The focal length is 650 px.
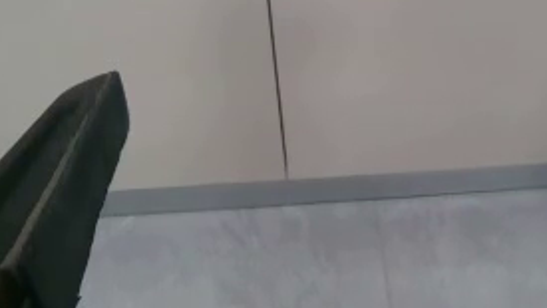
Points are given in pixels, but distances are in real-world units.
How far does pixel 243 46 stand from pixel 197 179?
231 millimetres

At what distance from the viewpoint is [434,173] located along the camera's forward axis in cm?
95.6

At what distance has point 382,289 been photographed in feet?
2.893

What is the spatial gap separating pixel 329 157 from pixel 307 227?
14.8 cm

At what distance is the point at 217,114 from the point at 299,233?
25.5 cm

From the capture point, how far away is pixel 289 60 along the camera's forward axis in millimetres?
739

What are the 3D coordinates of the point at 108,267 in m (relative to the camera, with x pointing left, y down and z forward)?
(0.232, 0.161, 0.945)

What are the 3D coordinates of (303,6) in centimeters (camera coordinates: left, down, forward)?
(-3.4, -15.9, 68.8)

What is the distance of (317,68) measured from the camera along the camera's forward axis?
2.459ft

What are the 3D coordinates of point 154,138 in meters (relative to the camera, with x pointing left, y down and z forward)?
(0.147, -0.021, 0.820)

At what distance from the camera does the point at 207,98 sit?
30.60 inches

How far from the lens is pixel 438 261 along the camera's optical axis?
901 mm

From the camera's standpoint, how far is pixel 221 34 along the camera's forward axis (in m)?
0.711

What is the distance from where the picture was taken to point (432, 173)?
957 mm

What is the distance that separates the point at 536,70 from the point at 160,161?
0.489 meters

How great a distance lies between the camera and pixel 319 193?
988 millimetres

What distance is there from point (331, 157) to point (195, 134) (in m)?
0.181

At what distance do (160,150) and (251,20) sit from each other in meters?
0.231
